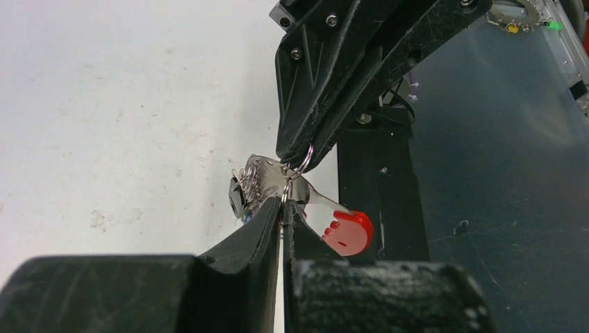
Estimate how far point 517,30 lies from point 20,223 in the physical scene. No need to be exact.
Going straight from point 20,223 to point 517,30 covers 103 centimetres.
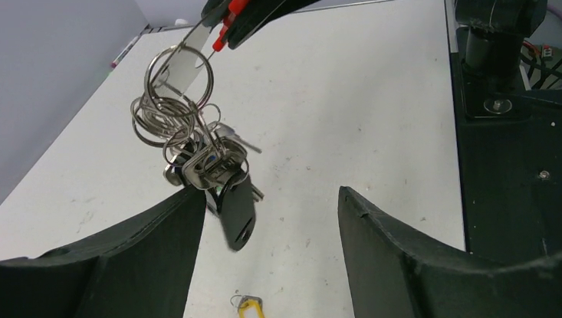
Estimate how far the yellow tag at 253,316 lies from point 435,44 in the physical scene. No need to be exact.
Going straight from point 435,44 to the yellow tag at 253,316 covers 47 centimetres.
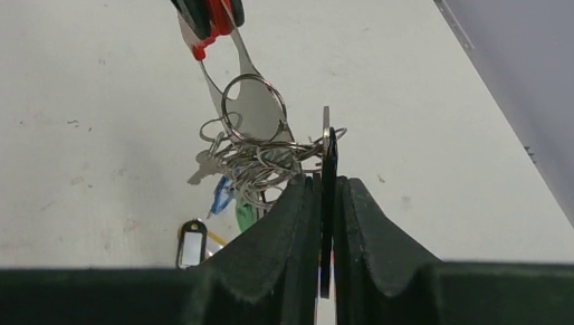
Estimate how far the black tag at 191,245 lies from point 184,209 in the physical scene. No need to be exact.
Going straight from point 184,209 to the black tag at 191,245 covers 4 centimetres.
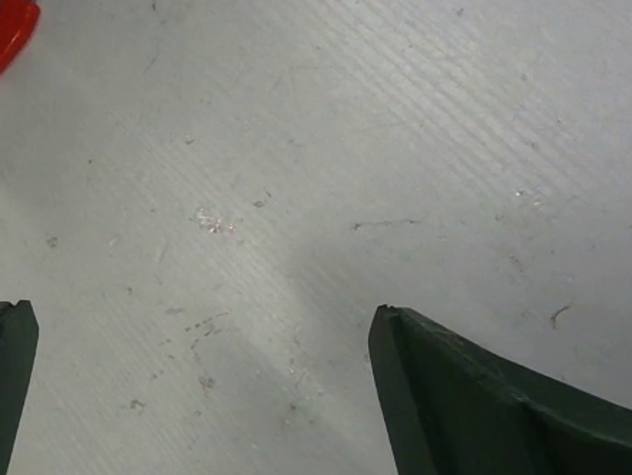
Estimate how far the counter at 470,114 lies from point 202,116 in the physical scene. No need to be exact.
Going straight from point 202,116 to the counter at 470,114 covers 9 centimetres.
